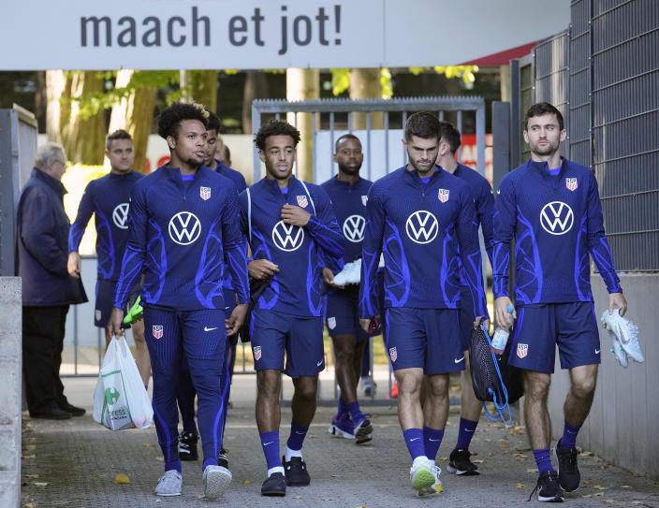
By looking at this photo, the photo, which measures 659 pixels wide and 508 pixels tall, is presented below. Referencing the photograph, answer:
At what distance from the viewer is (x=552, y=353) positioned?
15142mm

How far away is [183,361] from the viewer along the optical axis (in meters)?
15.4

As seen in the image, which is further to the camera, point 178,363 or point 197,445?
point 197,445

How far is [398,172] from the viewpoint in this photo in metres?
15.8

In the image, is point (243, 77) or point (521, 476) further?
point (243, 77)

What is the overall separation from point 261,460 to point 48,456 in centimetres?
151

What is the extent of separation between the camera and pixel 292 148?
16130 mm

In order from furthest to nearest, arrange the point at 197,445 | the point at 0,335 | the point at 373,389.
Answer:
the point at 373,389 > the point at 197,445 > the point at 0,335

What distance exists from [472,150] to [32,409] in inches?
1315

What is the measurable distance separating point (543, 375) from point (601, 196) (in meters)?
3.23

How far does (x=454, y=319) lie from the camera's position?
15.6m

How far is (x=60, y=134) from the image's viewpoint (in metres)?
42.7

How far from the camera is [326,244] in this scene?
1602cm

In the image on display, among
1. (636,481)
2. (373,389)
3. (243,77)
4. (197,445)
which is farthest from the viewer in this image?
(243,77)

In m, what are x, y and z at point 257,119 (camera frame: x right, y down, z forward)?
(-0.59, -1.12, 22.67)

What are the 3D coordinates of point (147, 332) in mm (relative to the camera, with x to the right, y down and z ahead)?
(-1014, 438, 15238)

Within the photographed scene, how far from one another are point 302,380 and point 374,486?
75 cm

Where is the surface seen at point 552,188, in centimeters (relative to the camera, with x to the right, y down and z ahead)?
(123, -36, 1507)

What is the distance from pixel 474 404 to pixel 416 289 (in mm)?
2031

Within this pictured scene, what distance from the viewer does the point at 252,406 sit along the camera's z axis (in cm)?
2509

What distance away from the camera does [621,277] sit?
17.5 meters

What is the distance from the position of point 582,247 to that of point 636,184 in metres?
1.89
